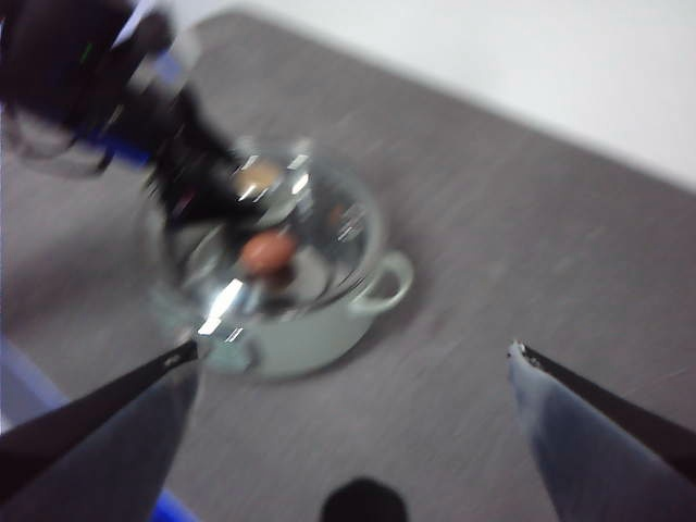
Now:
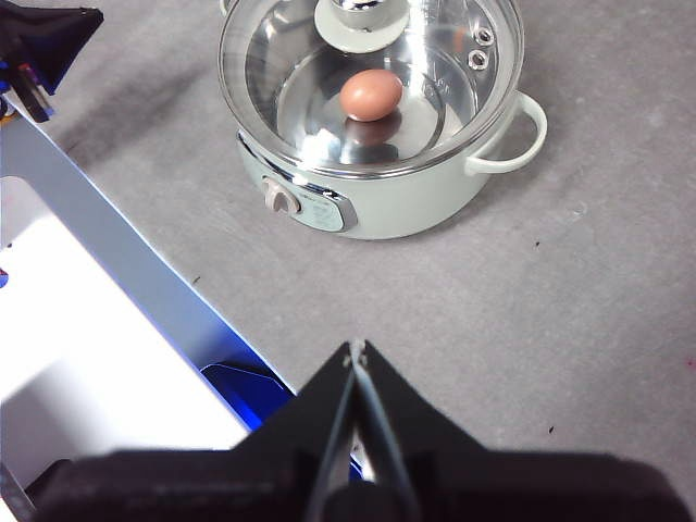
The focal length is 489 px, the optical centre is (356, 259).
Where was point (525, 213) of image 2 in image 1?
[408, 348]
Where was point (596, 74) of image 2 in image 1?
[449, 239]
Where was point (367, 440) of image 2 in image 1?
on the gripper
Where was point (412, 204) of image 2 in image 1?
[310, 341]
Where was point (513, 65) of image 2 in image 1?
[381, 232]
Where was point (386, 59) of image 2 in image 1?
[283, 229]
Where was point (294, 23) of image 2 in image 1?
hidden
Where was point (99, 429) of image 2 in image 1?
out of view
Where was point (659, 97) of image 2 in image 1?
[497, 254]
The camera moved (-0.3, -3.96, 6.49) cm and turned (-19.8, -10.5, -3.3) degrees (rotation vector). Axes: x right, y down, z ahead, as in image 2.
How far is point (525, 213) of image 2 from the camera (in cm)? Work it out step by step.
Match in image 1: (408, 348)
Lens distortion: small
With the camera's turn undone = (408, 348) rotated by (19.8, 10.5, 3.3) degrees = (501, 183)
Shift in y = 183 - 213 = -30 px
Pixels from centre = 183 - 259 = -76 px
Depth = (focal length * move down - pixels from centre * move ahead) / shift = (489 * (-3.96) - (-76) * 6.49) / (-30) = (-1936.44 - (-493.24)) / (-30) = -1443.2 / (-30) = 48.1 cm
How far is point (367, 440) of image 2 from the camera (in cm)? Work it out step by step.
Match in image 1: it moves with the camera, so can't triangulate
Depth ≈ 10.6 cm
